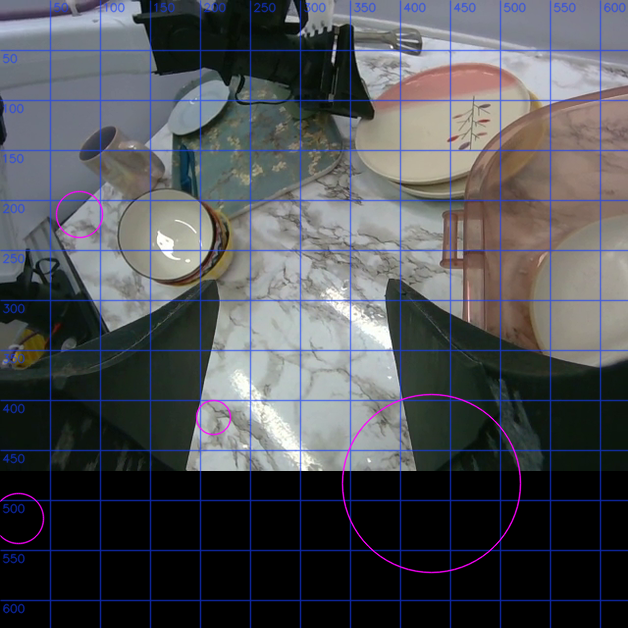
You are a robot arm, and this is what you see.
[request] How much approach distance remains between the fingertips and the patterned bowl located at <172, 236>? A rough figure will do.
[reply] 226 mm.
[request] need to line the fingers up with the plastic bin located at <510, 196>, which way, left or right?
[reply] Right.
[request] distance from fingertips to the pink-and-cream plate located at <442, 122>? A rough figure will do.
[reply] 429 mm.
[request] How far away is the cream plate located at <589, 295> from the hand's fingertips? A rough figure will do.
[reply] 288 mm.
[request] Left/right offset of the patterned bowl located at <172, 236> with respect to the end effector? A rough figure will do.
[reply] Left: 170 mm.
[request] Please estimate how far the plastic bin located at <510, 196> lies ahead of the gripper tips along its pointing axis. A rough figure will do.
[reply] 241 mm.
